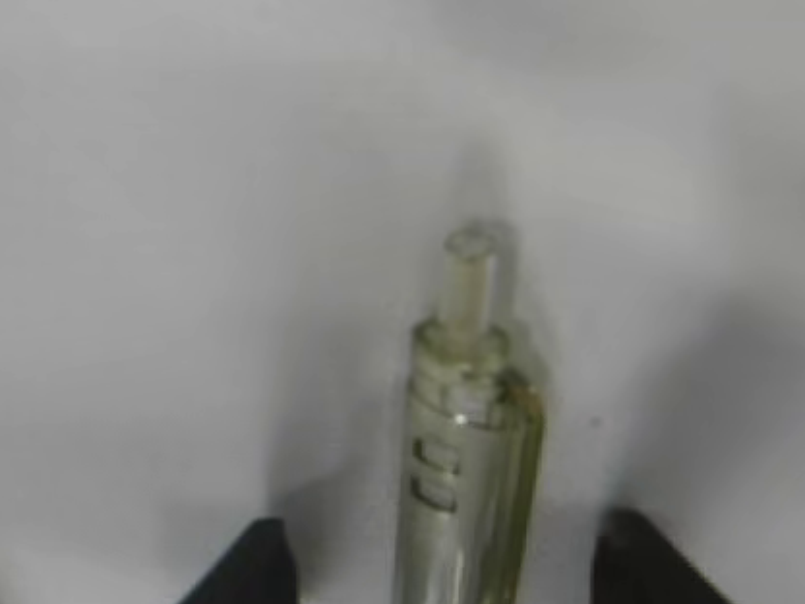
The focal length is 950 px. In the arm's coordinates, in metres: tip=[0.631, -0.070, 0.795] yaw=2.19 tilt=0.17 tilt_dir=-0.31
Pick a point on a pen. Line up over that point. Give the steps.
Pen: pixel (475, 419)
Going straight down, the gripper lands at: (438, 544)
Offset right in the image ~ 0.004 m
Offset up in the image ~ 0.025 m
Image right, in the arm's axes = (cos(yaw), sin(yaw)) = (cos(2.19), sin(2.19)) = (-0.580, 0.814)
Image up, in the arm's axes = (-sin(yaw), cos(yaw)) = (-0.814, -0.580)
Move = offset right * image right + offset up * image up = 0.004 * (-0.580, 0.814) + 0.025 * (-0.814, -0.580) = (-0.023, -0.011) m
Goal = tip + move = (0.631, -0.070) + (-0.023, -0.011) = (0.608, -0.081) m
Length of the move = sqrt((-0.023)**2 + (-0.011)**2) = 0.025 m
Lined up before moving (within 0.02 m)? 0.025 >= 0.02, so no
